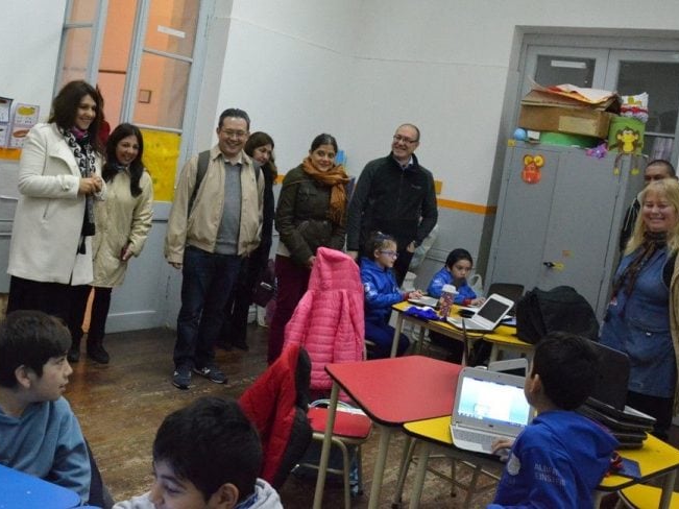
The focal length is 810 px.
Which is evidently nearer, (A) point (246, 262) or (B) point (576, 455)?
(B) point (576, 455)

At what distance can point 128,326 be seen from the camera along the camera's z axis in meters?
5.70

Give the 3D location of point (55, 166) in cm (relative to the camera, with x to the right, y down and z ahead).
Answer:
(-144, -45, 410)

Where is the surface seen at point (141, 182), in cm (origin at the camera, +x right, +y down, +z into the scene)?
(-118, -43, 481)

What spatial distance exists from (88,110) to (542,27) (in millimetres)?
3881

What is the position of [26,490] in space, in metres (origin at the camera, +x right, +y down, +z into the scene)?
(-0.65, 0.49, 1.69)

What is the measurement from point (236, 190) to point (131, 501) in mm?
3226

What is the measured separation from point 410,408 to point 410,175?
2.88 meters

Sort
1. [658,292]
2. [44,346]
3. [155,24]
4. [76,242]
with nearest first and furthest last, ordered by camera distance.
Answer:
[44,346] < [658,292] < [76,242] < [155,24]

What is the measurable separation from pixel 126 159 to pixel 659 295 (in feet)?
9.65

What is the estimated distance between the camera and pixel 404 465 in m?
3.53

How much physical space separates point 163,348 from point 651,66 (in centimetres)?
421

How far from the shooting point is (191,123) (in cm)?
578

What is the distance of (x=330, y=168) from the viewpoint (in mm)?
5082

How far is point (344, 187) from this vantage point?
524 cm

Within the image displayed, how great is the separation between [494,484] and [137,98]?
3.29 m

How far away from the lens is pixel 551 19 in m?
6.39

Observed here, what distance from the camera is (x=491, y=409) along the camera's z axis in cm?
273

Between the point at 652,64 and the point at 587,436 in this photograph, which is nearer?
the point at 587,436

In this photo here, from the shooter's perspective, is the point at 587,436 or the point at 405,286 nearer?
the point at 587,436

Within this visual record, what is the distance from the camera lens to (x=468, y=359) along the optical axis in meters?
4.49

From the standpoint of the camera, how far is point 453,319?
180 inches

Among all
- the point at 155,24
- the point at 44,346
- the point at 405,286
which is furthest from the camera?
the point at 405,286
